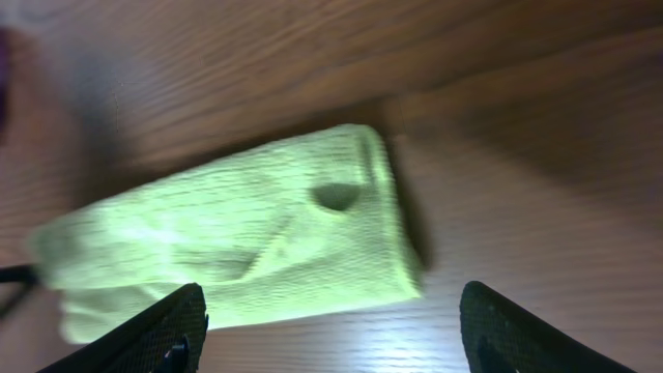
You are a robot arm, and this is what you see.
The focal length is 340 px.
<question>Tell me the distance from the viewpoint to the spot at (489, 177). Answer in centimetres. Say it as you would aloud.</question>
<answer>Sixteen centimetres.</answer>
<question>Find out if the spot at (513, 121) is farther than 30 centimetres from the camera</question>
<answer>No.</answer>
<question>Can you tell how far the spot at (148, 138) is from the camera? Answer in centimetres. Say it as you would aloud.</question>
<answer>Twenty-seven centimetres.</answer>
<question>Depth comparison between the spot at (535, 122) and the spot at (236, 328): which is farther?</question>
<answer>The spot at (236, 328).</answer>
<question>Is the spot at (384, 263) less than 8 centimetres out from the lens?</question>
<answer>No.</answer>
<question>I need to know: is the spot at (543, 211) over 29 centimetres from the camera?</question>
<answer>No.</answer>
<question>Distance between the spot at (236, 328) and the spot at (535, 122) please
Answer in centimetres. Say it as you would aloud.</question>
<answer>Twenty-two centimetres.</answer>
